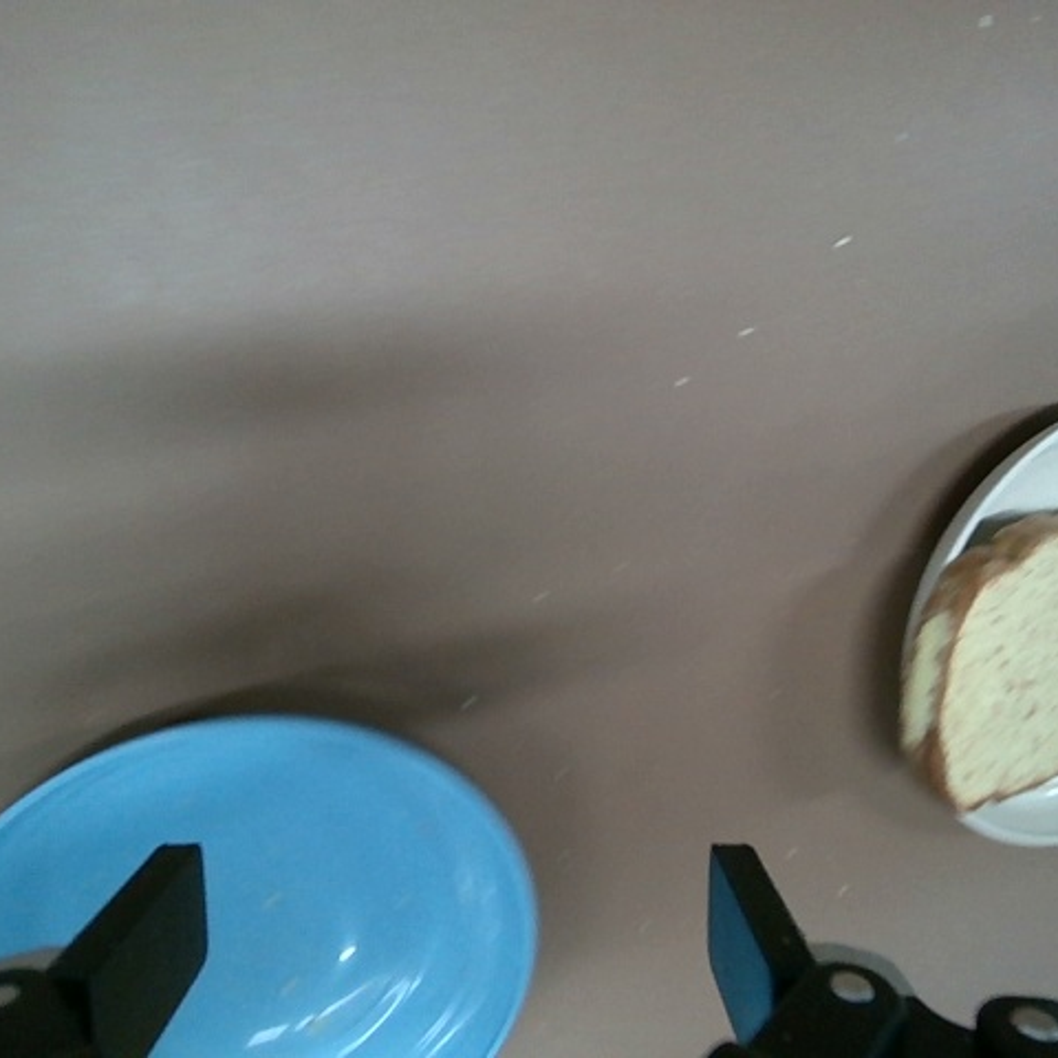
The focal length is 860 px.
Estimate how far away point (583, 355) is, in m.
0.286
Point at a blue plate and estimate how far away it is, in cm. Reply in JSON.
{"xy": [371, 904], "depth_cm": 31.0}
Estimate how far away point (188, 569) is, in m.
0.269
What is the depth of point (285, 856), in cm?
29.5
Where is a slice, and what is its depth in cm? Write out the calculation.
Position in the image: (1032, 660)
Edge pixels: (1010, 795), (1054, 514)
Size in pixels = √((1054 − 1010)² + (795 − 514)²) = 284 px
True size ≈ 11.3 cm
Depth = focal length × true size ÷ size in pixels = 860 × 11.3 ÷ 284 = 34.2 cm
